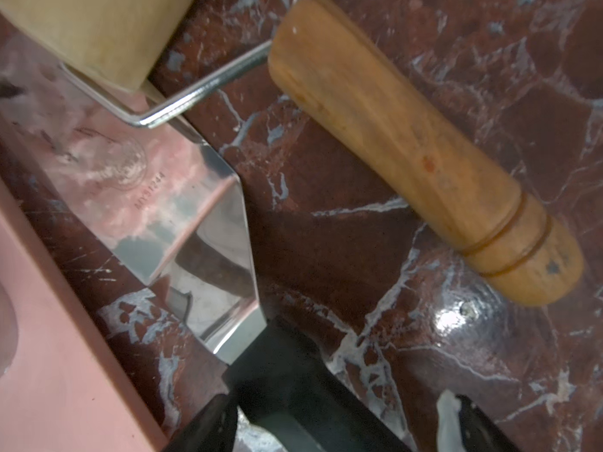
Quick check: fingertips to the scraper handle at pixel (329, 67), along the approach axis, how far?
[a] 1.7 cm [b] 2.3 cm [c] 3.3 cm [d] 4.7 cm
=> [c] 3.3 cm
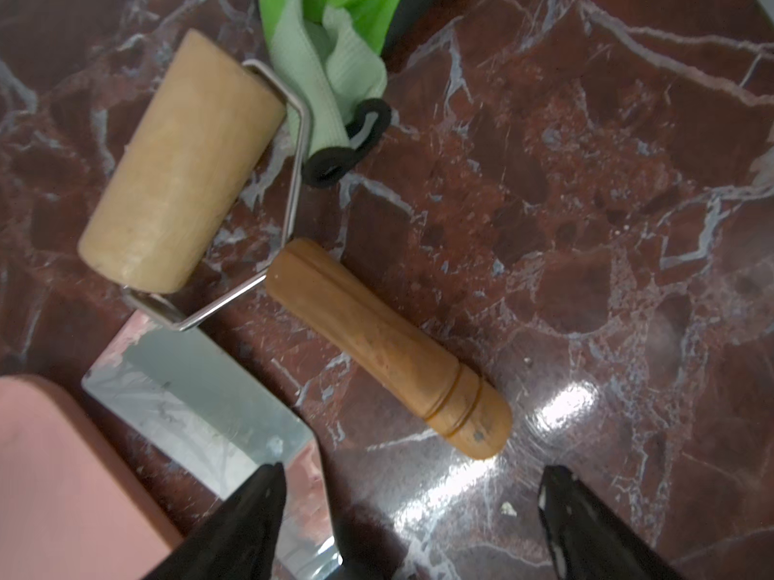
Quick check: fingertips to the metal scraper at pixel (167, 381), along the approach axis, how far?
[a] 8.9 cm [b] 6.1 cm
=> [b] 6.1 cm
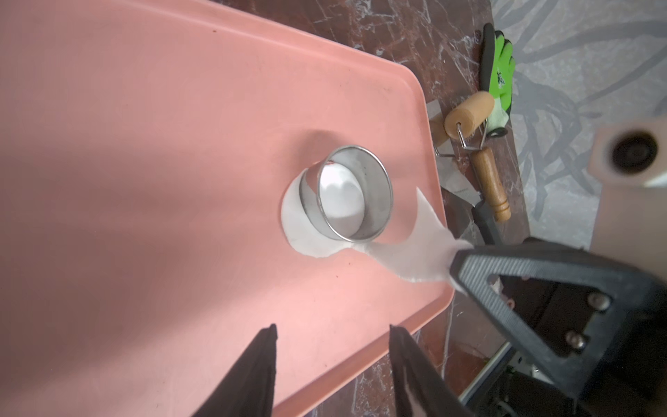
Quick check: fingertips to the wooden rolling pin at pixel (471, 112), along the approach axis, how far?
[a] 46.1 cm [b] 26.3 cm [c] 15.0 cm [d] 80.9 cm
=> [b] 26.3 cm
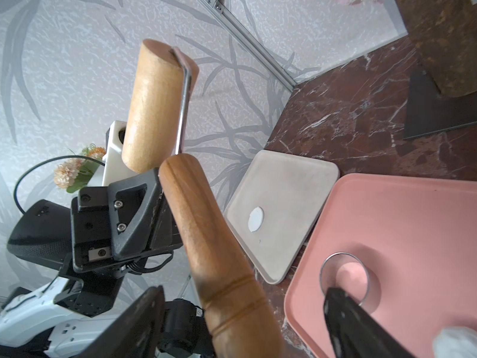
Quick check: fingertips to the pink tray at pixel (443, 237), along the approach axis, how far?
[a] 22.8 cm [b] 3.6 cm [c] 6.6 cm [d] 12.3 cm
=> [d] 12.3 cm
